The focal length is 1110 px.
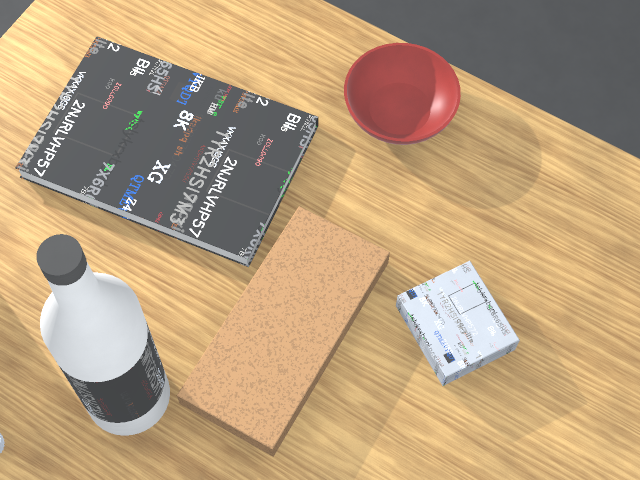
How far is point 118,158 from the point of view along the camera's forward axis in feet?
3.559

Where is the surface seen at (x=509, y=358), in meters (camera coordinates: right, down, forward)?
(0.174, 0.109, 1.019)

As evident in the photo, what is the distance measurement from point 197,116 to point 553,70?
1084 mm

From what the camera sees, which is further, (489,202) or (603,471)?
(489,202)

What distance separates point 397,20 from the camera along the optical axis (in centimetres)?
206.9

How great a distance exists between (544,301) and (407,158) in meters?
0.198

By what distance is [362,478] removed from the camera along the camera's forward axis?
3.184 ft

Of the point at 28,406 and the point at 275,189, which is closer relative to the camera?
the point at 28,406

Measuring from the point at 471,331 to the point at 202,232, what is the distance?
26.8cm

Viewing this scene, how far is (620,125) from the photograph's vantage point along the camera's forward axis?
6.475ft

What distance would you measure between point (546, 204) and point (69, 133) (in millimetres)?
475

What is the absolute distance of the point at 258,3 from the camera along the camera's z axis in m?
1.191

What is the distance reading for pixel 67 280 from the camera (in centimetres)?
73.3

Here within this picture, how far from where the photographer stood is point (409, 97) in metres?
1.136

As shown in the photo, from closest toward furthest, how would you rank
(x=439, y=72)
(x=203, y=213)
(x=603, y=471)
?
(x=603, y=471) < (x=203, y=213) < (x=439, y=72)

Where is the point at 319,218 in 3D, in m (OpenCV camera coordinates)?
(0.000, -0.020, 1.050)

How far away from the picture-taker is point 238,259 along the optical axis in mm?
1054
